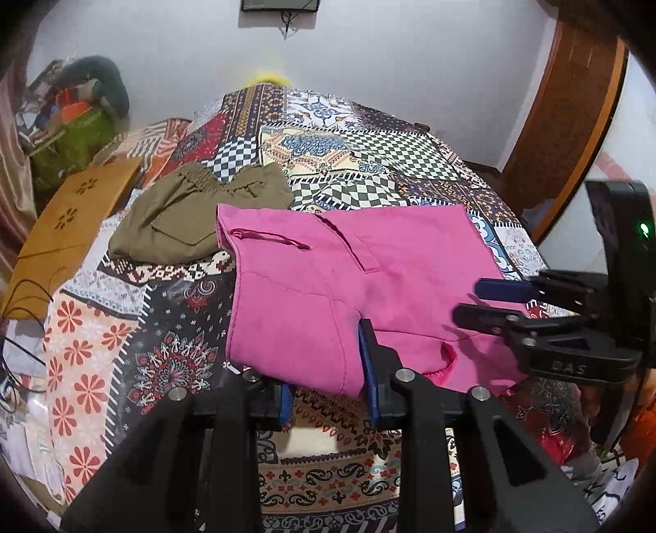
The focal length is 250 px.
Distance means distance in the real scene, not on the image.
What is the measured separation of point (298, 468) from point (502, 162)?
2.664 meters

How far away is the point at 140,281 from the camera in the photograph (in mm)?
241

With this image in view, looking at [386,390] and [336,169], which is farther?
[336,169]

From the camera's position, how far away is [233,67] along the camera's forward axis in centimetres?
100.3

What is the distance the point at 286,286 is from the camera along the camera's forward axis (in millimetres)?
101

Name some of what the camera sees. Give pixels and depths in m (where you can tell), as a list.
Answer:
- green bag (74, 135)
- tan cardboard box (70, 222)
- patterned bedspread (328, 152): 0.419 m

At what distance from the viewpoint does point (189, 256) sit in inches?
10.19

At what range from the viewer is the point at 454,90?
1.322 m

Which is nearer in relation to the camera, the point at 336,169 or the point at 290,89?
the point at 336,169

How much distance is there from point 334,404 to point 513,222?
481mm

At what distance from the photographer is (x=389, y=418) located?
0.063 metres

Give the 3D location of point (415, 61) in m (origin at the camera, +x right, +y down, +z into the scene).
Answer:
(0.545, -1.283, 1.144)

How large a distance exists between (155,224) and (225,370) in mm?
224

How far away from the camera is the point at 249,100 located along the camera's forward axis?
21.65 inches

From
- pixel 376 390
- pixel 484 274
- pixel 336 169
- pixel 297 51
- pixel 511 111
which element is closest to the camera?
pixel 376 390

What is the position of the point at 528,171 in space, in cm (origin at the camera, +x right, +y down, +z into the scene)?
(171.6, -79.4, 155.9)

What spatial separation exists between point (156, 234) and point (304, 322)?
273 mm

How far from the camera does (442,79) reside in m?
1.255
